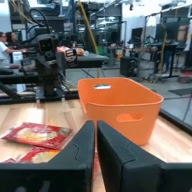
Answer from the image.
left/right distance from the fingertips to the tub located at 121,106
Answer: right by 7.4 cm
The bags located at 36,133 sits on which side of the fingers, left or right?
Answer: left
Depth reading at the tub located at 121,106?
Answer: 36.6 cm
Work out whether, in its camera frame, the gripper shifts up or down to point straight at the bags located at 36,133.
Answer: down
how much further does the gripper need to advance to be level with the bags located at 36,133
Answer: 31.2 cm
